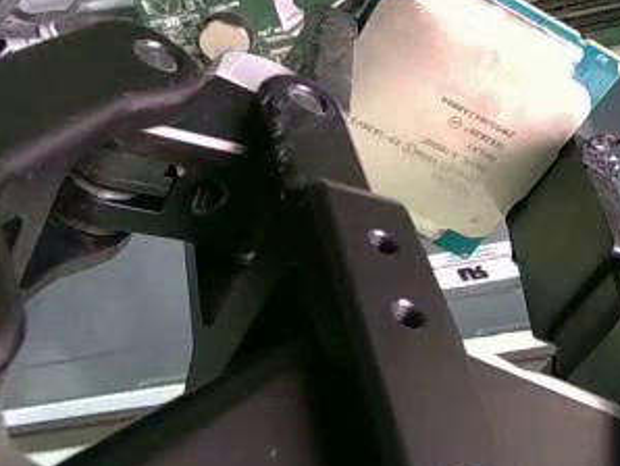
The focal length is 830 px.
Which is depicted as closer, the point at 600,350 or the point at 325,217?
the point at 325,217

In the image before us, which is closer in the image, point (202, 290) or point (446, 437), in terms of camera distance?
point (446, 437)

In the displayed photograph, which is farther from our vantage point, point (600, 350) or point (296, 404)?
point (600, 350)

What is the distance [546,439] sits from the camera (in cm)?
8.3

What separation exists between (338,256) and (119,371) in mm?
185

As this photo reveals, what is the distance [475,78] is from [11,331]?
0.094m

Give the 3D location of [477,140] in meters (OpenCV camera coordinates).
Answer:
(0.030, -0.017, 0.145)

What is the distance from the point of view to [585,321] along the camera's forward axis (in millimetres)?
122

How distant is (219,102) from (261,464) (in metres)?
0.059

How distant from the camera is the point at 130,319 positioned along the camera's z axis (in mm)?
276

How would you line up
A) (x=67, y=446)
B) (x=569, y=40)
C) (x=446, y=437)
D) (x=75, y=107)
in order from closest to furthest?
1. (x=446, y=437)
2. (x=75, y=107)
3. (x=569, y=40)
4. (x=67, y=446)

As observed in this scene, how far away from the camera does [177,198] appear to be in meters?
0.108

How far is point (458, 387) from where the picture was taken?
7.3 cm

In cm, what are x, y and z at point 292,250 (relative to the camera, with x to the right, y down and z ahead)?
(-0.2, 0.2, 9.0)

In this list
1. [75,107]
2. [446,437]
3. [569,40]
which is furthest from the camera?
[569,40]

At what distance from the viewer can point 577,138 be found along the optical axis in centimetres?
14.4

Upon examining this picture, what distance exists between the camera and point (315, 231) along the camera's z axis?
8.6cm

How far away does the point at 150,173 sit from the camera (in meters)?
0.106

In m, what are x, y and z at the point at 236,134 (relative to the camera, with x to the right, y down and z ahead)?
(-0.010, -0.013, 0.111)

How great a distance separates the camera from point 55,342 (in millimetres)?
279

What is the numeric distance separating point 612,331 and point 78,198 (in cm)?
7.3
